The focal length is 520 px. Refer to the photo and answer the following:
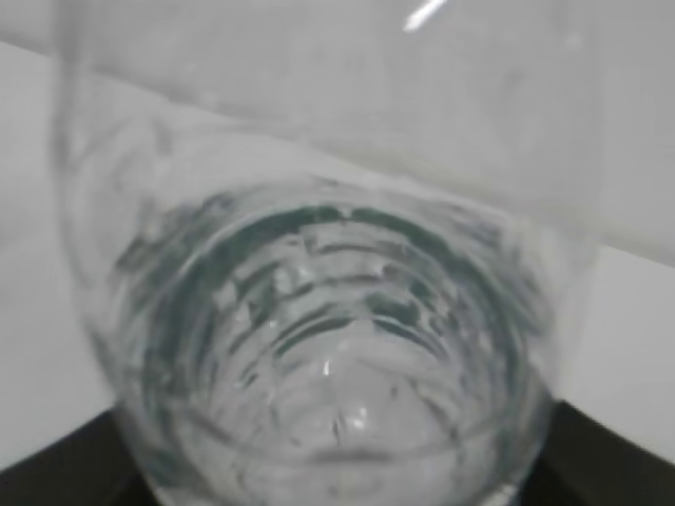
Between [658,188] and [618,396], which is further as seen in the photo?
[658,188]

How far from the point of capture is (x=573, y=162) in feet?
1.310

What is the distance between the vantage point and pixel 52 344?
0.270 m

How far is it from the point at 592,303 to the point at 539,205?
9.4 centimetres

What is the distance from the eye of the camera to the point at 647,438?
264mm

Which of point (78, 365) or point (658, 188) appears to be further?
point (658, 188)

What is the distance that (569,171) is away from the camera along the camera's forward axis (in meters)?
0.403

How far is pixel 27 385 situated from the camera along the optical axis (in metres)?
0.249

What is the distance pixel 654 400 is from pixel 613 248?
16.1cm

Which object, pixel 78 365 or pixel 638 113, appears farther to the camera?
pixel 638 113

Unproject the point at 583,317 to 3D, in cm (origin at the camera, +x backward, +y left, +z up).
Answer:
(-33.4, -15.6, -5.4)

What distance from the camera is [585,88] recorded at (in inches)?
14.66

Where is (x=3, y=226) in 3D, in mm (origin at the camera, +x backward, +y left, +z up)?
(-346, 223, 5)

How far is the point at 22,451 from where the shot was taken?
222mm

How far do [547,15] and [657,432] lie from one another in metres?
0.271

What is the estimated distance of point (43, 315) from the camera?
28.6cm

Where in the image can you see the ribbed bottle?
[316, 211]

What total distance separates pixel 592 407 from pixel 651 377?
51 millimetres

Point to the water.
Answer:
(338,358)
